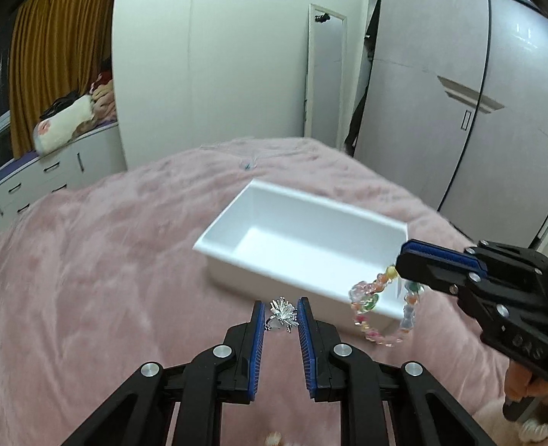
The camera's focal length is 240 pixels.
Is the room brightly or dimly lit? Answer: The room is brightly lit.
how much further is the white open box at x=306, y=247 than the spot at pixel x=88, y=336 from the cam
Measure in m. Answer: ~0.212 m
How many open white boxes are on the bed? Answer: There is one open white box on the bed.
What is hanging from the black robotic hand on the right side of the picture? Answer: A beaded bracelet
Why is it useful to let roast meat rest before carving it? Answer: Resting lets the juices settle, so less runs out when the meat is cut.
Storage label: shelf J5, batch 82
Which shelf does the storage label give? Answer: Shelf J5
Range to the pink bed cover at x=103, y=271? Measure in m. Answer: ~0.333 m
